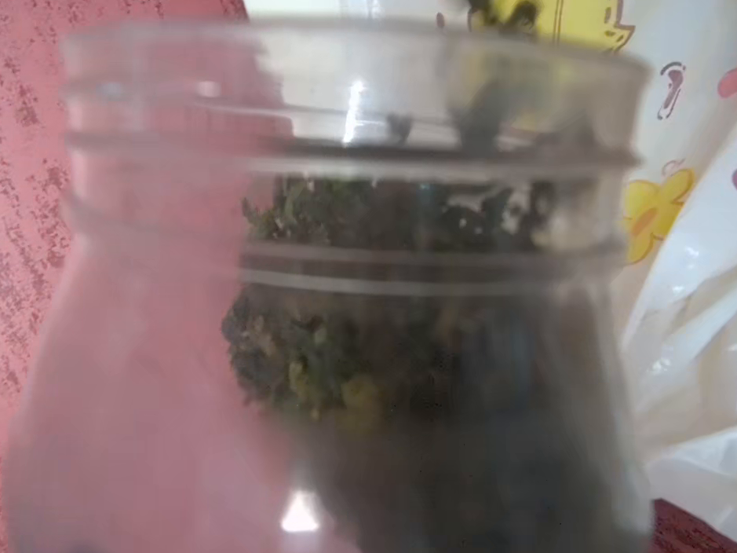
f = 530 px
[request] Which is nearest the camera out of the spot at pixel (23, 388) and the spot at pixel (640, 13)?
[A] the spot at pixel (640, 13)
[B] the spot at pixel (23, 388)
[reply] A
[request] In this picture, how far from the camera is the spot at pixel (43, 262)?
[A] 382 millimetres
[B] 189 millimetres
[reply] A
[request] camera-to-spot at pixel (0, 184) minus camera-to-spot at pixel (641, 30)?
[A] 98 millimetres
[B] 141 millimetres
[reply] B
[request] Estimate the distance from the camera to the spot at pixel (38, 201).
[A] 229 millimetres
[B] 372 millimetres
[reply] B
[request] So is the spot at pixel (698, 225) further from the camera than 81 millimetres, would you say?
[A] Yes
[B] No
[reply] A
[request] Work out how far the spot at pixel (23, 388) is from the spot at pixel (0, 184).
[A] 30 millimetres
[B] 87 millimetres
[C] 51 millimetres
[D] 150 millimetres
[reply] D
